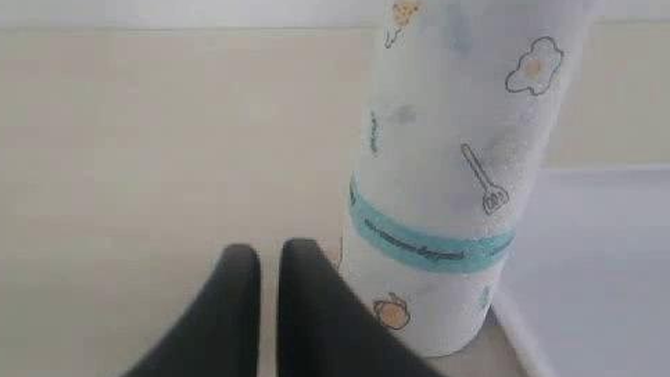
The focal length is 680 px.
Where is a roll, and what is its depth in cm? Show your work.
Position in the image: (459, 129)
Edge pixels: (381, 43), (559, 105)
Size in the image = √((559 − 381)² + (105 − 43)²) = 188 px
True size ≈ 7.4 cm
Distance from the camera = focal length × true size / size in the image = 680 × 7.4 / 188 = 26.8 cm
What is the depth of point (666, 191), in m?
0.471
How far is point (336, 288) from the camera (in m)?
0.096
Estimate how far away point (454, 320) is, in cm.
33.4
